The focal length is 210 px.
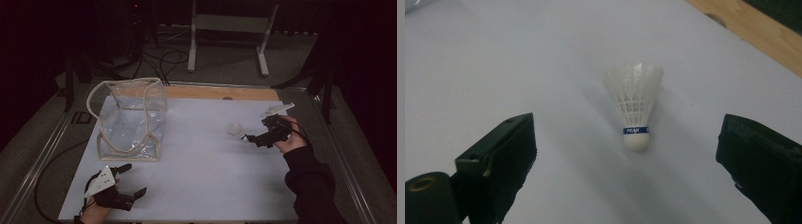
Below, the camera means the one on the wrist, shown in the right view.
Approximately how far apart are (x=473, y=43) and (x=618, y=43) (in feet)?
0.600

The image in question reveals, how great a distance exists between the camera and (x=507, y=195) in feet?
0.226

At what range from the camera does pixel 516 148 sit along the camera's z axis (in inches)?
2.90

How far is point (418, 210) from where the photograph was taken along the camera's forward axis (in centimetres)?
5.0

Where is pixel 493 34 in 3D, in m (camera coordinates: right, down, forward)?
(-0.141, -0.100, 0.272)

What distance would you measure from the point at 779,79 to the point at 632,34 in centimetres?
19.3

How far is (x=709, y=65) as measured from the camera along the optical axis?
0.872 feet

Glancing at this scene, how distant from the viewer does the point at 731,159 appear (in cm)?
8.1

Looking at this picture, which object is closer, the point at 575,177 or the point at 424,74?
the point at 575,177

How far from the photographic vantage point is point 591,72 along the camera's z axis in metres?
0.255

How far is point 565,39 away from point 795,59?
0.330 meters

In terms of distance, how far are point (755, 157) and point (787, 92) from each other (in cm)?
25.5

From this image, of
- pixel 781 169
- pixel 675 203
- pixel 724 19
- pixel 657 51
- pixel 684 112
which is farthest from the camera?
pixel 724 19

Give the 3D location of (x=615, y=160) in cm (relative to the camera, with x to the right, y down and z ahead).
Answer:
(1.2, 4.9, 21.5)

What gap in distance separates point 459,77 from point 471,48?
0.139ft

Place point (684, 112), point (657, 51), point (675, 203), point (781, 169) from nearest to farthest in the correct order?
point (781, 169), point (675, 203), point (684, 112), point (657, 51)

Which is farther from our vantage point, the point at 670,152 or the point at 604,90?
the point at 604,90

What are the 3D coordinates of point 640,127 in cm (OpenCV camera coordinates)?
(3.5, 1.5, 20.1)

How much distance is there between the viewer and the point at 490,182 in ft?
0.201

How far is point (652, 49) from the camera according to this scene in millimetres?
272

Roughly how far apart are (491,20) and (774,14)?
0.428 m

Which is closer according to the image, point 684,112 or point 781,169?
point 781,169

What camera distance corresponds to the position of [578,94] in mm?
243
